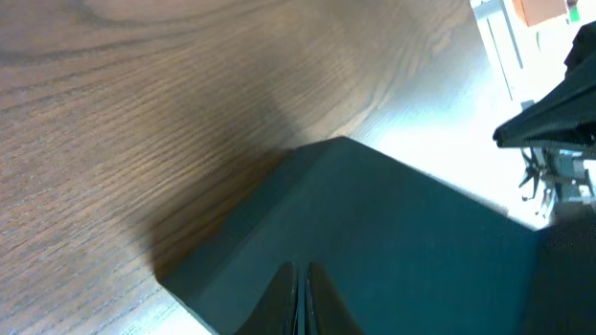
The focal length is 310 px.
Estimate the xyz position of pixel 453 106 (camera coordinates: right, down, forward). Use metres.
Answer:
(0.319, -0.125, 0.633)

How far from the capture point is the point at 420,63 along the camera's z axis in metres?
0.569

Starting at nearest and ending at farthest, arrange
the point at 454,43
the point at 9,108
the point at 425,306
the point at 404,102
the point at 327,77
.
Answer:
the point at 425,306 → the point at 9,108 → the point at 327,77 → the point at 404,102 → the point at 454,43

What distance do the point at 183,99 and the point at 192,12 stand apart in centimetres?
9.2

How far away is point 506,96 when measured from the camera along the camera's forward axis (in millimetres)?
821

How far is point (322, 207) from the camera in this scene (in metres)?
0.261

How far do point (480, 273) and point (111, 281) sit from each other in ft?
0.927

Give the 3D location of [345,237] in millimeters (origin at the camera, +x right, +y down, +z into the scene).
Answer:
(37, 55, 241)

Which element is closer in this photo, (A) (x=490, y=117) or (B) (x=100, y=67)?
(B) (x=100, y=67)

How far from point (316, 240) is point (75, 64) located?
0.241m

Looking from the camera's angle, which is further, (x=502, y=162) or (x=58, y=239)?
(x=502, y=162)

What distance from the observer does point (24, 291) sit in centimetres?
22.1

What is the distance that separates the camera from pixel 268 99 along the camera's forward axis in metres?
0.362

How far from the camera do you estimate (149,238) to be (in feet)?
0.894

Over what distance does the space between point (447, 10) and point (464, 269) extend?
0.632 meters

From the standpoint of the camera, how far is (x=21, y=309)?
219 millimetres

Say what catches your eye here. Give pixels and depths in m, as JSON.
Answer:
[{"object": "lid", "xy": [402, 244], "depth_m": 0.232}]

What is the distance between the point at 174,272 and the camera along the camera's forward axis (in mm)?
276
